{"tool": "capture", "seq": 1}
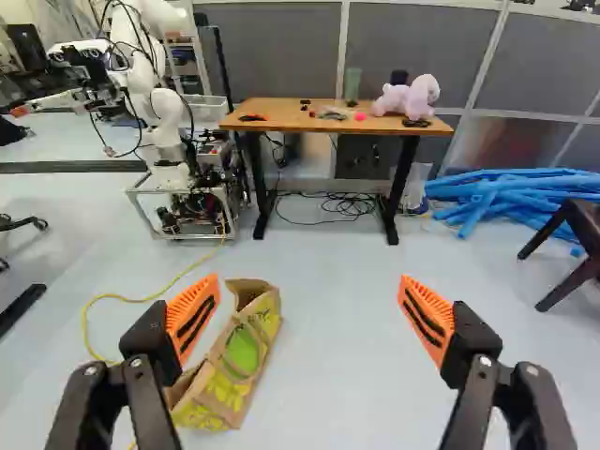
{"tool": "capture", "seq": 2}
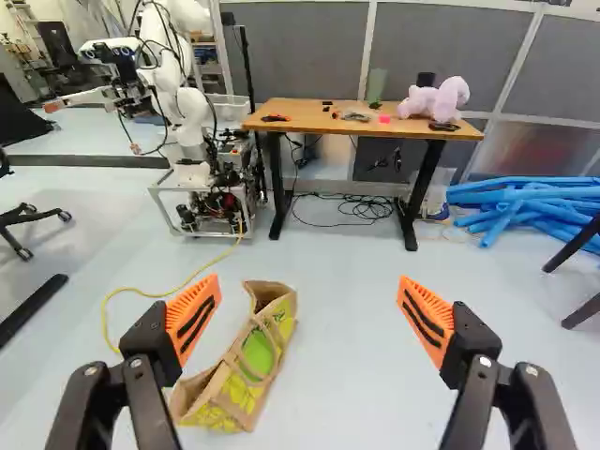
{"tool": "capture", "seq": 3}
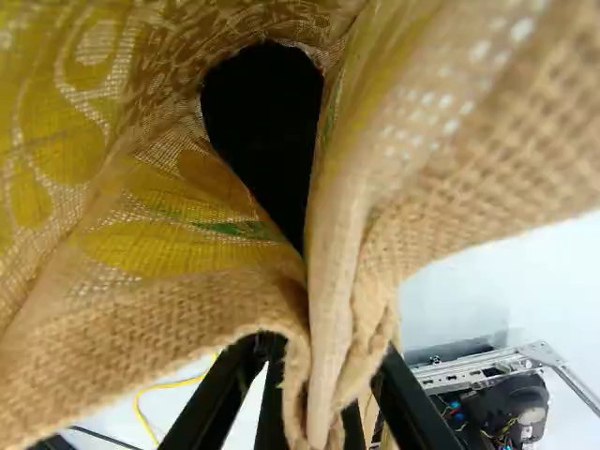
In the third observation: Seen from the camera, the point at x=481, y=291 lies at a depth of 49.5 cm.
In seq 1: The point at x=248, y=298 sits 86.5 cm from the camera.
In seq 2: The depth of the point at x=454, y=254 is 135.5 cm.
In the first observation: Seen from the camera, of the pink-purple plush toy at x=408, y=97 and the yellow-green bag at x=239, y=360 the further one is the pink-purple plush toy.
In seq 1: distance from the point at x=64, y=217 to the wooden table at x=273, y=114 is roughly 183.1 cm
